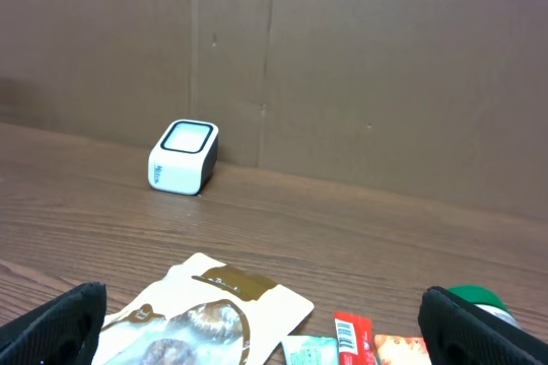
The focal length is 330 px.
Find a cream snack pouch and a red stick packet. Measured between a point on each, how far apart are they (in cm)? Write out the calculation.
Cream snack pouch: at (211, 315), depth: about 28.3 cm
Red stick packet: at (351, 324), depth: about 27.8 cm
Offset across the image: about 12.0 cm
Depth offset = 28.3 - 27.8 = 0.5 cm
Total distance = sqrt(offset across the image^2 + depth offset^2) = sqrt(12.0^2 + 0.5^2) = 12.0 cm
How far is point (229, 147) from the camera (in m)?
0.653
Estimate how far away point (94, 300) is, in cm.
9.1
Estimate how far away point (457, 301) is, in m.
0.079
